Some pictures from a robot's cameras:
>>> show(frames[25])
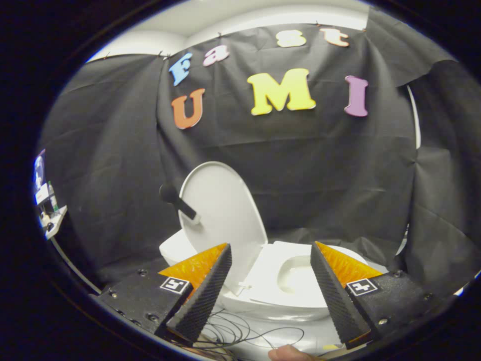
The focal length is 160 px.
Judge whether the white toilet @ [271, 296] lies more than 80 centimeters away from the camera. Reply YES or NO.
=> NO.
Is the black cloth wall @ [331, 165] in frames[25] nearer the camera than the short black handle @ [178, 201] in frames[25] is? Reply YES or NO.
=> NO.
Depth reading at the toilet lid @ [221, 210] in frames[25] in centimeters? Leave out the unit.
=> 49.9
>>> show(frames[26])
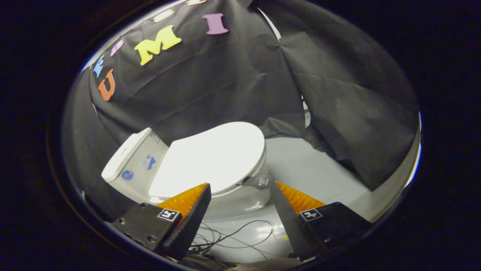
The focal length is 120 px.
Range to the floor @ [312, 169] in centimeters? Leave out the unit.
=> 61.6
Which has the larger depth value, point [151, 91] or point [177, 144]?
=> point [151, 91]
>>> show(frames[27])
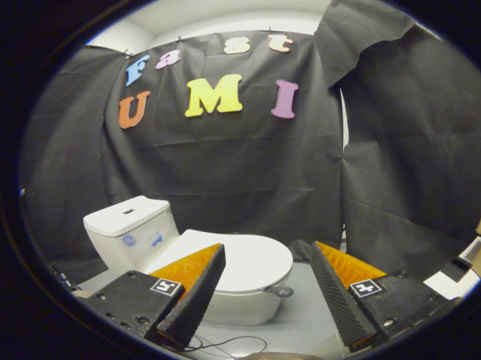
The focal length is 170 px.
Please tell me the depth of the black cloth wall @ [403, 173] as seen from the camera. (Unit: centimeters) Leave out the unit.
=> 39.6
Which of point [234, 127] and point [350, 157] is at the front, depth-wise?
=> point [350, 157]
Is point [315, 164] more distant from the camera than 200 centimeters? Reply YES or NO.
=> NO.
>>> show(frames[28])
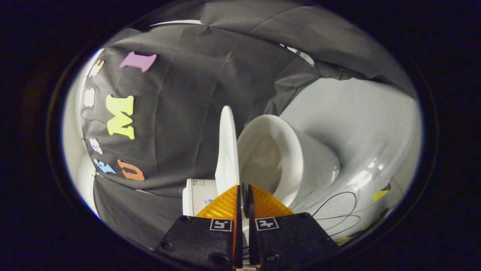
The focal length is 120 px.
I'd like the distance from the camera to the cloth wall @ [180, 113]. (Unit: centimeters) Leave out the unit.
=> 82.4
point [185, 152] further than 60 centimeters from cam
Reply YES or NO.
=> YES.
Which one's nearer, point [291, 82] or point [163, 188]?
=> point [291, 82]
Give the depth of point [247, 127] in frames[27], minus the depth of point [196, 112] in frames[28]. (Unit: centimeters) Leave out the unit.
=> 20.4
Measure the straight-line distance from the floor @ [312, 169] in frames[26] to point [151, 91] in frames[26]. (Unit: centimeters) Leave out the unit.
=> 141.9
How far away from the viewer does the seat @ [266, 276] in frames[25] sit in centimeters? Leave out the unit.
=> 45.6
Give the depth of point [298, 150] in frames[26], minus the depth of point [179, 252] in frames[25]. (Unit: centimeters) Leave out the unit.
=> 40.3
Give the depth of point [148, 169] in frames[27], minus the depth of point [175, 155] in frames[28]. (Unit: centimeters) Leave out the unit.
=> 21.4
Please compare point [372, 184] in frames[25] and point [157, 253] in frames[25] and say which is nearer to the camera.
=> point [372, 184] in frames[25]
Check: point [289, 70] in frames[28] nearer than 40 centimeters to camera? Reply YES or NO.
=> NO.
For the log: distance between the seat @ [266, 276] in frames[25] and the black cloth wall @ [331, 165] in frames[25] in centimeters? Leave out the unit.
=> 83.7
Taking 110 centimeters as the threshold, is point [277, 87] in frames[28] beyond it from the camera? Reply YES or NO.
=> NO.
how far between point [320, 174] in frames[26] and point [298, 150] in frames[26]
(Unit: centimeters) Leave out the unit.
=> 28.4
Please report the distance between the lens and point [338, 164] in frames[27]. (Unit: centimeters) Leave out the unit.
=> 91.7
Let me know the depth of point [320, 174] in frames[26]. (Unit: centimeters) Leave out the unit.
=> 56.2
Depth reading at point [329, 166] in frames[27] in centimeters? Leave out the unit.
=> 95.8
